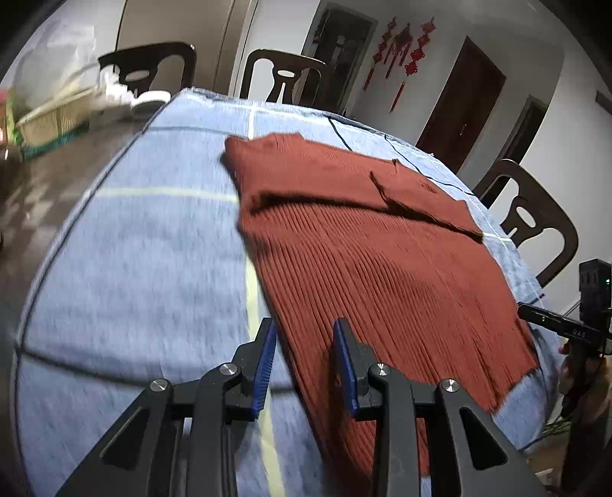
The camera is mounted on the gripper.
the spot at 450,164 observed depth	242.3 cm
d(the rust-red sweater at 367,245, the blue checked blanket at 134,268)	17.3 cm
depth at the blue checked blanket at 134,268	12.3 cm
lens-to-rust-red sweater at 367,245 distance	18.6 cm
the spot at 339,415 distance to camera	10.1 cm
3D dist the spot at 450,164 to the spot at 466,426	329.0 cm
